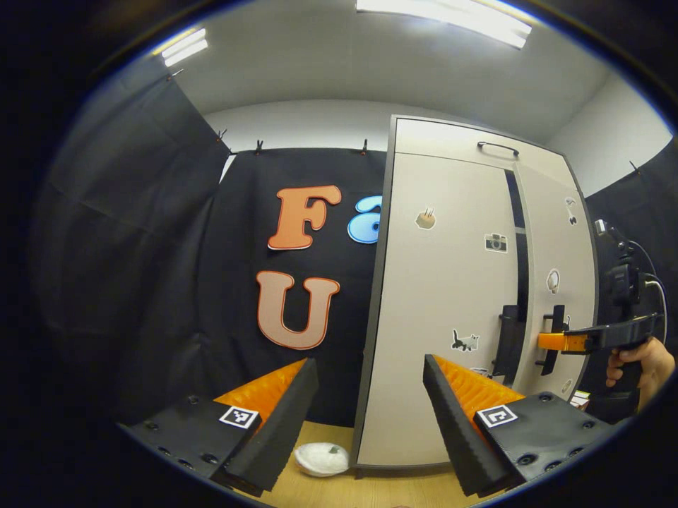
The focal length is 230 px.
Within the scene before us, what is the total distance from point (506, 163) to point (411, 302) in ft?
1.418

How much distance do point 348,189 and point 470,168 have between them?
54.2 cm

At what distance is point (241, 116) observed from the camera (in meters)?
1.623

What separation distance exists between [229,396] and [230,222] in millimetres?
855

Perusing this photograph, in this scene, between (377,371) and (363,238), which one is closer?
(377,371)

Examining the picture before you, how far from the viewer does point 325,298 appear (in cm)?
75.1

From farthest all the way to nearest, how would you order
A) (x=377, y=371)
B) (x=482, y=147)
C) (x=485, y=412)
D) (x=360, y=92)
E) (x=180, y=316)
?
(x=360, y=92), (x=180, y=316), (x=482, y=147), (x=377, y=371), (x=485, y=412)

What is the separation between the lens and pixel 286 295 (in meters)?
0.771

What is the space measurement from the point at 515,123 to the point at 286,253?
2.290 meters

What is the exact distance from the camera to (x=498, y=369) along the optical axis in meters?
0.248

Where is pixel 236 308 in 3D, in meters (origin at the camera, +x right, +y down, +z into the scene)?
(-0.393, 0.228, 0.768)

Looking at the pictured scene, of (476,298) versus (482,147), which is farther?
(482,147)

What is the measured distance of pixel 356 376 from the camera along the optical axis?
68.7 centimetres

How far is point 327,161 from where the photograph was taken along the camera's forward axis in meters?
0.930

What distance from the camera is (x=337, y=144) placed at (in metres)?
1.051

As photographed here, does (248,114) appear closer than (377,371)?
No

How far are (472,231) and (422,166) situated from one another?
7.26 inches

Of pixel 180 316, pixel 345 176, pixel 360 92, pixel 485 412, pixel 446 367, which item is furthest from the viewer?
pixel 360 92

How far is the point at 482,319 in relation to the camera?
30.6 cm

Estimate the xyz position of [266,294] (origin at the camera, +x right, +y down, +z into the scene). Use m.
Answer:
(-0.265, 0.164, 0.778)

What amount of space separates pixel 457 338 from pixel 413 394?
0.434 feet

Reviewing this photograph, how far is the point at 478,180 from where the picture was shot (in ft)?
1.243

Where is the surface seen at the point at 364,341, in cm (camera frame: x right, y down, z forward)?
(7.8, 33.4, 70.5)
